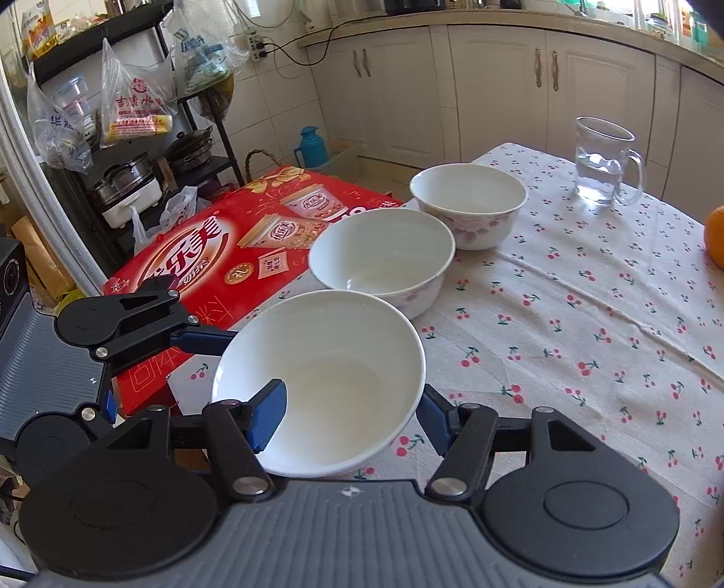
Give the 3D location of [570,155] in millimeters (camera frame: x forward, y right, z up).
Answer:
(888, 757, 534)

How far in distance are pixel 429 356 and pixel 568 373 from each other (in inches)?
4.10

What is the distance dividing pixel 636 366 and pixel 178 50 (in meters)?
1.331

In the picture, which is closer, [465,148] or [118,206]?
[118,206]

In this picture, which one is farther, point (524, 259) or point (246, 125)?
point (246, 125)

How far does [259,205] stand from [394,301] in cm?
38.5

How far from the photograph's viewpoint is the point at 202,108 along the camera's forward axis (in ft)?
3.469

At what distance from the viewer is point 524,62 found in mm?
776

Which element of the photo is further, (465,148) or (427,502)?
(465,148)

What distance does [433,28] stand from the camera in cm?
89.9

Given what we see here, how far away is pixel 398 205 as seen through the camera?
0.433 m

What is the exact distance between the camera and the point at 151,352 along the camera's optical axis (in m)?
0.165

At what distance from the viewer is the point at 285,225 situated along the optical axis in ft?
1.493

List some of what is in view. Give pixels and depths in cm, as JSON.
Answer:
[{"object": "red carton", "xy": [235, 253], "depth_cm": 43.8}]

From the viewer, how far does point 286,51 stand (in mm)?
1312

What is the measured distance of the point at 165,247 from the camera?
496 mm

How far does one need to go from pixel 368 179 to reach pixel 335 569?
1.817 m

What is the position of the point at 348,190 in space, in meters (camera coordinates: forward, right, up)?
(0.490, -0.003, 0.182)
